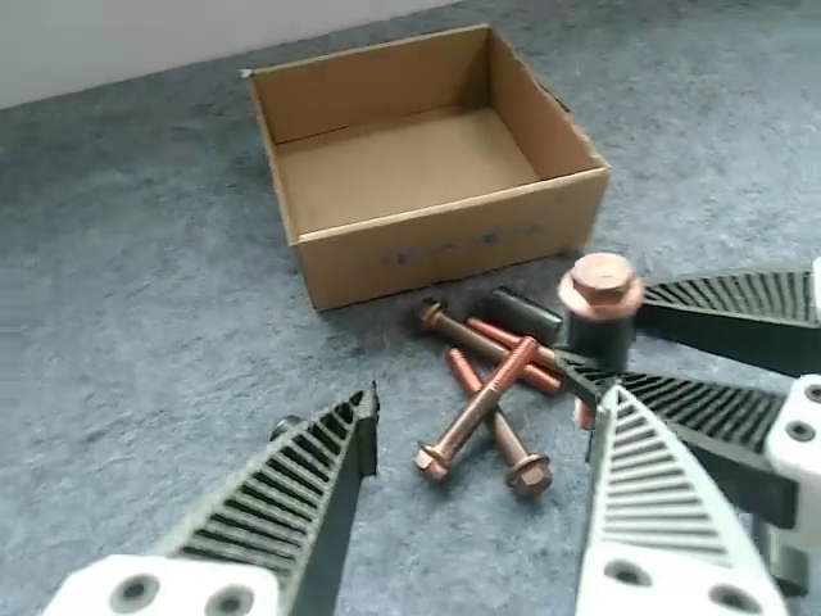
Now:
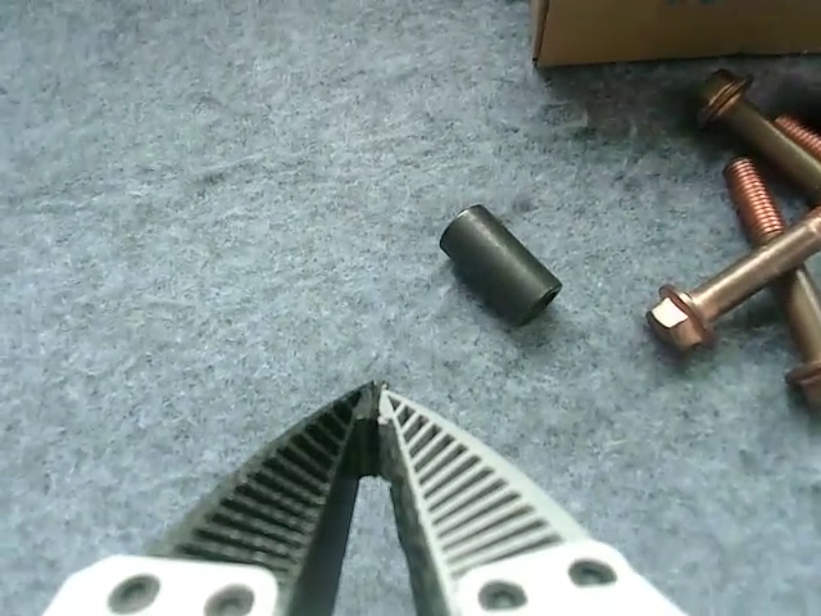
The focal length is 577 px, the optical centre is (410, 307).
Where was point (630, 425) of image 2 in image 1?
[421, 542]
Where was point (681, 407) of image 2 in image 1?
[450, 521]
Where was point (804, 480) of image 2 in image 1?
[534, 548]
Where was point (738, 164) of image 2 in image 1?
[451, 353]
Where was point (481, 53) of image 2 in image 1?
[280, 310]
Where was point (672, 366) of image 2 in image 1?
[440, 494]
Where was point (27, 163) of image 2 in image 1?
out of view
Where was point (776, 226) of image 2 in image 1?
[479, 387]
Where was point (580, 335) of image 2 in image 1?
[378, 488]
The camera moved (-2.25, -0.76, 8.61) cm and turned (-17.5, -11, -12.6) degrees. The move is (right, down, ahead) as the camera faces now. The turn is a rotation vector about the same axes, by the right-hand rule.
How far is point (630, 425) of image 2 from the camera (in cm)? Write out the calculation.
Match in image 1: (421, 542)
Lens distortion: small
Corrected for the turn = (421, 542) rotated by (17.5, 11, 12.6) degrees = (498, 366)
Shift in x = 498 − 630 = -132 px
Pixels from centre = 498 − 410 = 88 px
Depth = (focal length × move right − pixels from centre × move ahead) / shift = (577 × (-2.25) − 88 × 8.61) / (-132) = (-1298.25 − 757.68) / (-132) = -2055.93 / (-132) = 15.6 cm
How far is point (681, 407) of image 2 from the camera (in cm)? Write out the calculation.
Match in image 1: (450, 521)
Lens distortion: small
Corrected for the turn = (450, 521) rotated by (17.5, 11, 12.6) degrees = (530, 355)
Shift in x = 530 − 681 = -151 px
Pixels from centre = 530 − 410 = 120 px
Depth = (focal length × move right − pixels from centre × move ahead) / shift = (577 × (-2.25) − 120 × 8.61) / (-151) = (-1298.25 − 1033.2) / (-151) = -2331.45 / (-151) = 15.4 cm
